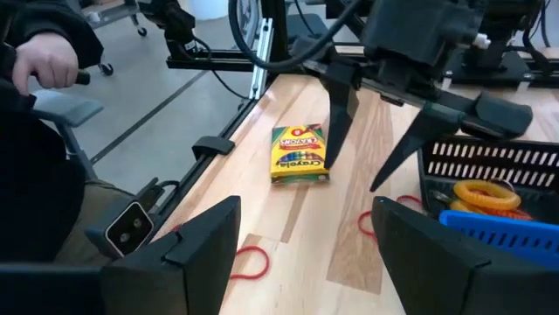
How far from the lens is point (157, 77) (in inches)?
109.95

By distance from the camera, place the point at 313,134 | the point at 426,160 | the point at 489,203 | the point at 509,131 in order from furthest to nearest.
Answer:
the point at 313,134 → the point at 426,160 → the point at 489,203 → the point at 509,131

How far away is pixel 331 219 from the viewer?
29.8 centimetres

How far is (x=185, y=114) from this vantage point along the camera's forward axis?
217.9 centimetres

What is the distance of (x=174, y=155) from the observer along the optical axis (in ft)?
5.876

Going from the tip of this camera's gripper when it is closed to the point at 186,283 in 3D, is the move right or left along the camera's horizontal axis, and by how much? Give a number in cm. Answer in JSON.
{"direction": "left", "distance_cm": 3.1}

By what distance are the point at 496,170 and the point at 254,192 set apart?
26.6 cm

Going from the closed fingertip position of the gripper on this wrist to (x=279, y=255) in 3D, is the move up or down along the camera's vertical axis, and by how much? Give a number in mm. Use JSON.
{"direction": "down", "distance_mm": 74}

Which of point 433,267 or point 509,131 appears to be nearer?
point 433,267

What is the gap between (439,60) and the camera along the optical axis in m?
0.183

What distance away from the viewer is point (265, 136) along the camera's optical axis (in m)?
0.424

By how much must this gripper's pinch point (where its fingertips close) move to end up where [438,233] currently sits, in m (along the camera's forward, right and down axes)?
(-0.036, 0.031, 0.001)

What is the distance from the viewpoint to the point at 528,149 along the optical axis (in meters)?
0.282

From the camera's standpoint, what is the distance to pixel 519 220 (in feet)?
0.691

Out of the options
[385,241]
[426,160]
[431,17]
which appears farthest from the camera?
[426,160]

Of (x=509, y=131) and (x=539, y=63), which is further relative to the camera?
(x=539, y=63)

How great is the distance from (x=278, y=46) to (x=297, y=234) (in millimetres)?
392

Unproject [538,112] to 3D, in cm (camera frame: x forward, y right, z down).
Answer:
(40.2, 37.0, -6.5)

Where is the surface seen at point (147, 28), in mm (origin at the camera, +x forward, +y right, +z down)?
(3947, -1856, -1816)

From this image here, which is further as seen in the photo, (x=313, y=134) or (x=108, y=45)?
(x=108, y=45)

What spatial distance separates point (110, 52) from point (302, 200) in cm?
406.6

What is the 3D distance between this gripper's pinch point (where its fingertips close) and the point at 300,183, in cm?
23.5

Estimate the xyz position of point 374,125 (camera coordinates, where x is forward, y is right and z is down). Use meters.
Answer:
(0.418, 0.140, -0.048)

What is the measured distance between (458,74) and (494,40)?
64mm

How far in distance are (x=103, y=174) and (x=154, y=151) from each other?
1.047 ft

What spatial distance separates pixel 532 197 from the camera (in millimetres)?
292

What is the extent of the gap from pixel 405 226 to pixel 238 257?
221mm
